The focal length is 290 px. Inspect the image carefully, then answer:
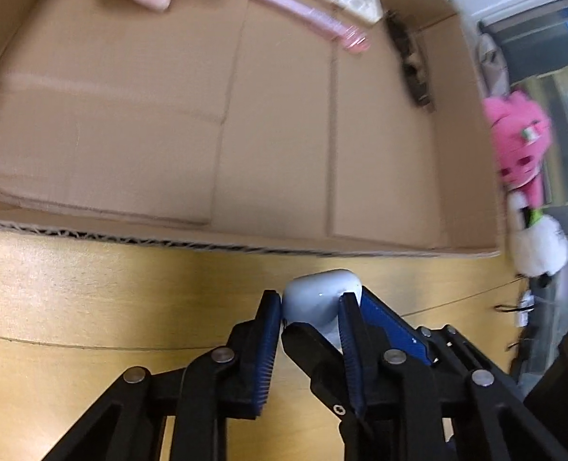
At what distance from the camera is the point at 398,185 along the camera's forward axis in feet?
0.880

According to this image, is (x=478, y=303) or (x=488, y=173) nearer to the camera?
(x=488, y=173)

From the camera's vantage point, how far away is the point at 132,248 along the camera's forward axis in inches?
5.87

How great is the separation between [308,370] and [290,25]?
0.854 feet

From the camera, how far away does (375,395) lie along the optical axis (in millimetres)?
66

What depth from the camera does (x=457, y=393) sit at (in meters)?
0.062

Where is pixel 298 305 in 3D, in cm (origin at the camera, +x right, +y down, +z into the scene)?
(0.6, 3.1, 12.1)

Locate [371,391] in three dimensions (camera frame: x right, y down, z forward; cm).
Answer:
(2.2, 4.3, 6.7)

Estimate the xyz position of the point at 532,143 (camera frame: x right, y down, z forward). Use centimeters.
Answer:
(43.2, -15.1, 35.9)

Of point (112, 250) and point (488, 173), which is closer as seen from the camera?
point (112, 250)

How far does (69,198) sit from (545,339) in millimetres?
981

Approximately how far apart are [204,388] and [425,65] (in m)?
0.442

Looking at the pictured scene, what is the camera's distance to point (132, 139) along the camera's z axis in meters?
0.147

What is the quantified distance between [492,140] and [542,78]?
2.324ft

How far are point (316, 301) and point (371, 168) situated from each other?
0.166 metres

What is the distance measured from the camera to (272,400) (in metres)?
0.186

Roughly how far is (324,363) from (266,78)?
0.191m

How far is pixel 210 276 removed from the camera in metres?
0.173

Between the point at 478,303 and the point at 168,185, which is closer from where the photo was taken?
the point at 168,185

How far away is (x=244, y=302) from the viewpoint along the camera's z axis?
0.183 meters

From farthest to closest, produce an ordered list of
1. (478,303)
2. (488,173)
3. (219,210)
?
(478,303) → (488,173) → (219,210)

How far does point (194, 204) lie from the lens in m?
0.165

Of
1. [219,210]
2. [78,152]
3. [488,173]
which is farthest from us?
[488,173]
